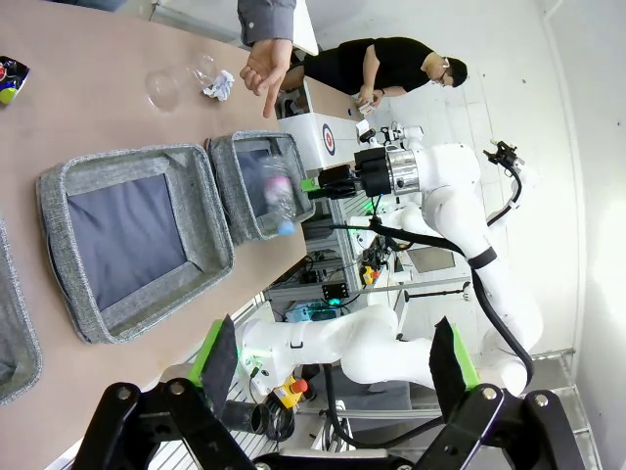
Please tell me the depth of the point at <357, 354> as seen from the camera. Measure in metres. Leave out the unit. 0.742
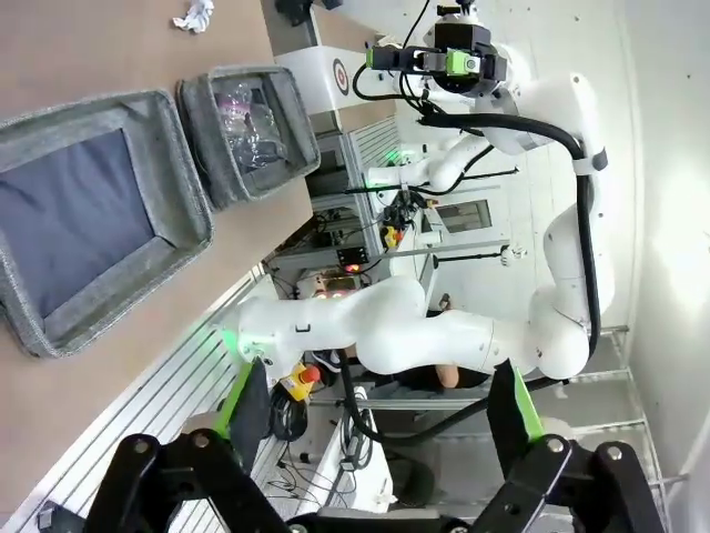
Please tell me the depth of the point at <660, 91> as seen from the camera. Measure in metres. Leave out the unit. 1.766
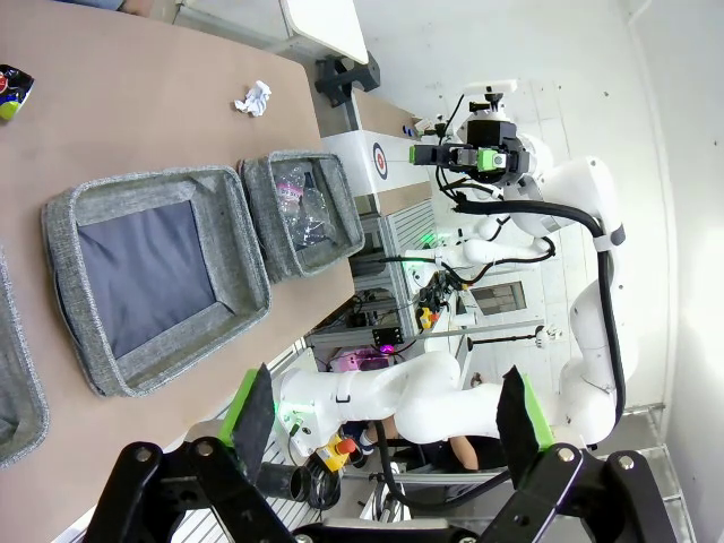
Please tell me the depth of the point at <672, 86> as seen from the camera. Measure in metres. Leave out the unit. 1.791
